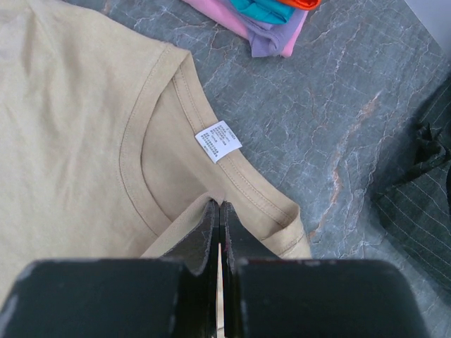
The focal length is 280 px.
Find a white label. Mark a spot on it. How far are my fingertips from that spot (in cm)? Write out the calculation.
Where the fingertips would meet: pixel (220, 208), depth: about 14.9 cm
White label: pixel (217, 141), depth: about 23.7 cm
Forward = object depth - fingertip depth = 23.7 - 14.9 = 8.8 cm
Right of the fingertips: about -0.4 cm
Down from the fingertips: about -4.5 cm
Straight-line distance = sqrt(forward^2 + right^2 + down^2) = sqrt(8.8^2 + (-0.4)^2 + (-4.5)^2) = 9.9 cm
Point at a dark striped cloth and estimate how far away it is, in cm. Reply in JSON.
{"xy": [423, 189], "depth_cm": 22.4}
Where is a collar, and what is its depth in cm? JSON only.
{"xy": [132, 144], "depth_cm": 23.9}
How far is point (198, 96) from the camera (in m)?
0.25
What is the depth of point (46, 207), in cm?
22.8
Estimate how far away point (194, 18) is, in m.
0.25
